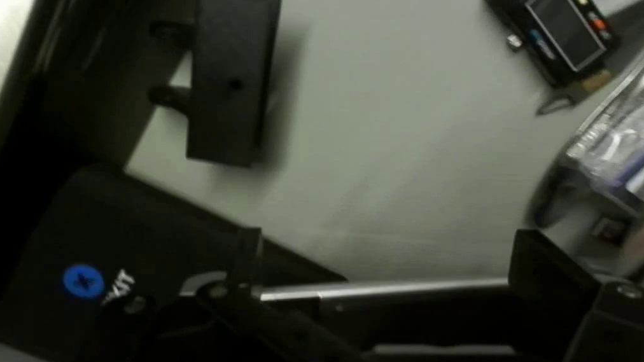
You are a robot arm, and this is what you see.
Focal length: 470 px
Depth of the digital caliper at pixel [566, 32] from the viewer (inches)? 8.5 in.
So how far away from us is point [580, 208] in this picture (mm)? 254 mm.
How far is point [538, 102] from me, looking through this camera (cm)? 24.2 cm.
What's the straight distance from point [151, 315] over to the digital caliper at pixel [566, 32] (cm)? 21.0 cm.
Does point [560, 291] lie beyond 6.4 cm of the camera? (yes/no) Yes.
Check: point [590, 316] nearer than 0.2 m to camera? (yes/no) Yes.
